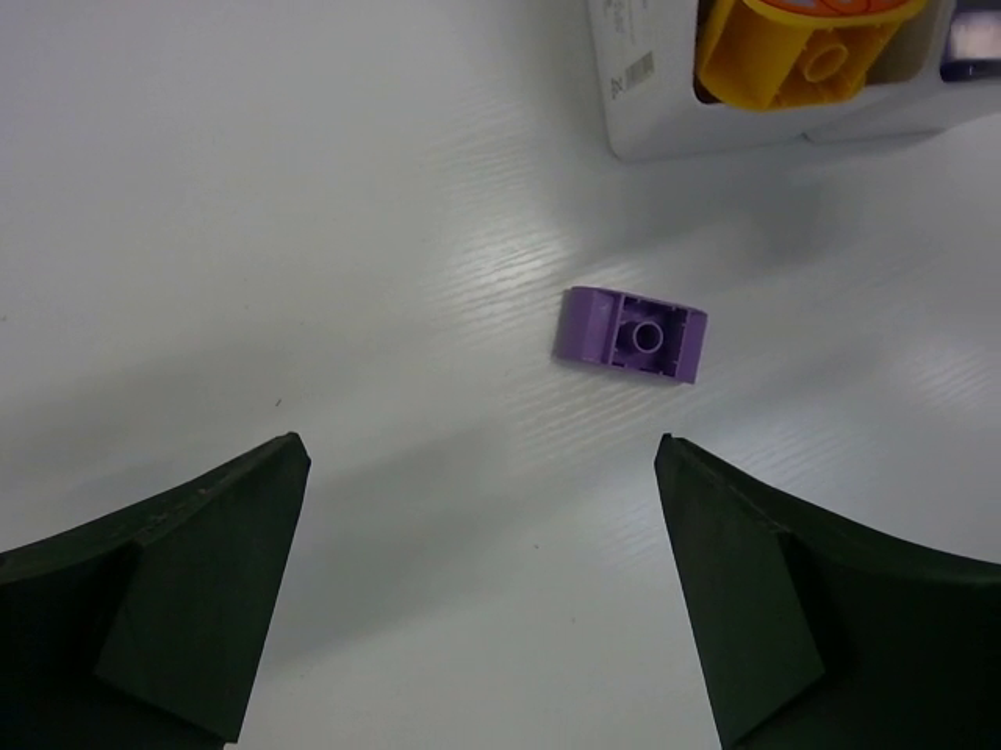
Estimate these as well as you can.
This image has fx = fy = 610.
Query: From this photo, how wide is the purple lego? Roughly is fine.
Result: 0.03 metres
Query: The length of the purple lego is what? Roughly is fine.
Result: 0.06 metres
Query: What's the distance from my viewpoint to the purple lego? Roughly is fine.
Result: 0.25 metres
